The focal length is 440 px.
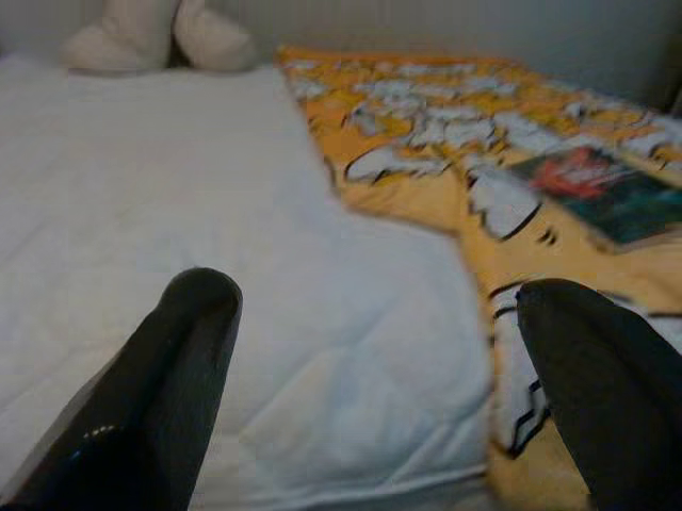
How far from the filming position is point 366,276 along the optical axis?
43.3 cm

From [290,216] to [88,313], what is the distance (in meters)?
0.233

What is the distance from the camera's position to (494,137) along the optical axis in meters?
0.756

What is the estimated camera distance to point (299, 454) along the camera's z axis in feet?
1.054

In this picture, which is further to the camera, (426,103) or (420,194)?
(426,103)

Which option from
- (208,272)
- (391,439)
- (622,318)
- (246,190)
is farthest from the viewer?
(246,190)

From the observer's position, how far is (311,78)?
1074 mm

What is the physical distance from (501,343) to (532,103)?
777 millimetres

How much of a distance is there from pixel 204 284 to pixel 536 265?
398 mm

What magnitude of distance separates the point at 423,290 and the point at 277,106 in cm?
60.8

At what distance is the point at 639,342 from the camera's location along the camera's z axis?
70 mm

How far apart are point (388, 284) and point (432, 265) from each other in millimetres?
56

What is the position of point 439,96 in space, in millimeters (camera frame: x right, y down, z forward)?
(217, -363, 988)

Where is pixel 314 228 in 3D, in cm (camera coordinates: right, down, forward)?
(-3.3, -3.2, 50.0)

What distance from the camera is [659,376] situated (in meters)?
0.063

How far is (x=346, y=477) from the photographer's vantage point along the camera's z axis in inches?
12.81

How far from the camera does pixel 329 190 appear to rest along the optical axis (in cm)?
57.7

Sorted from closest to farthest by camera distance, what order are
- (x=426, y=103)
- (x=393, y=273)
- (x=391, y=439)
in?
(x=391, y=439)
(x=393, y=273)
(x=426, y=103)

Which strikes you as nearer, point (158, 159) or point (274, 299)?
point (274, 299)

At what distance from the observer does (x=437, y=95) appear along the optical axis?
3.237ft

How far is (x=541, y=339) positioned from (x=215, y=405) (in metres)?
0.070

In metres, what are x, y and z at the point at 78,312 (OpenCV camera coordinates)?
(-0.227, 0.048, 0.373)

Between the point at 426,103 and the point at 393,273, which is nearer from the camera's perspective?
the point at 393,273
